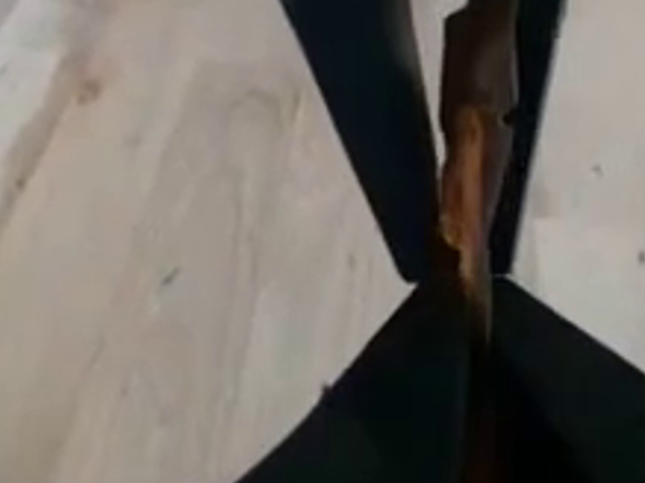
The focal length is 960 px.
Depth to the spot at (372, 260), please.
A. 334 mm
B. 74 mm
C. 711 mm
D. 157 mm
A. 334 mm
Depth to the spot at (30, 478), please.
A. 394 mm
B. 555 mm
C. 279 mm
C. 279 mm
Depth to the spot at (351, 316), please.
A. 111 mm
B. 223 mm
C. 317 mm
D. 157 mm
C. 317 mm
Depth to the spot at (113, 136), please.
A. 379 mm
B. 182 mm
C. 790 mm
A. 379 mm
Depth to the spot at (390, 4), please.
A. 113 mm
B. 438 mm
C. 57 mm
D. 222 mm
A. 113 mm
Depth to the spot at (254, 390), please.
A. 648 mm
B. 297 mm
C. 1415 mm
B. 297 mm
